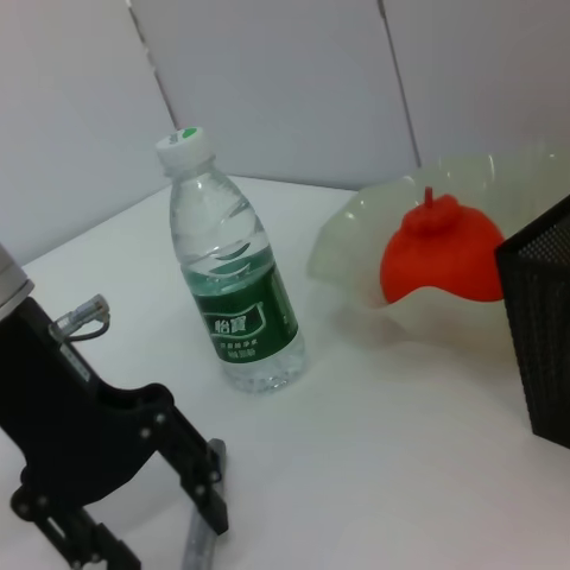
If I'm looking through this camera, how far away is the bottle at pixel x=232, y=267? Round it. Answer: 44 cm.
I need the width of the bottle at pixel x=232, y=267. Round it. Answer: 6 cm.
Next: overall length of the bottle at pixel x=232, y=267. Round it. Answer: 18 cm.
